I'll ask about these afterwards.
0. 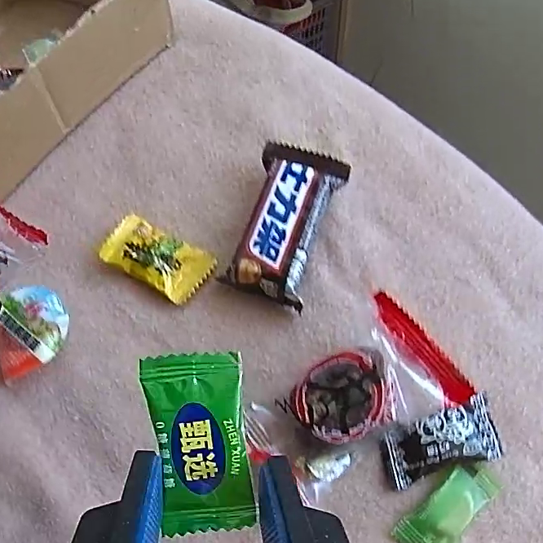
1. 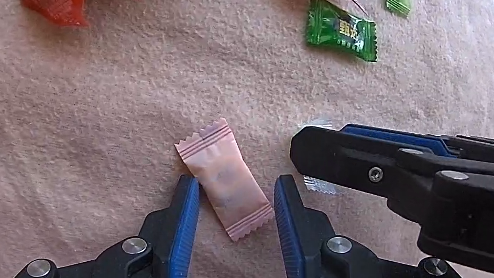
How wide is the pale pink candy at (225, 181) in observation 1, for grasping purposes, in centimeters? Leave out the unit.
2.0
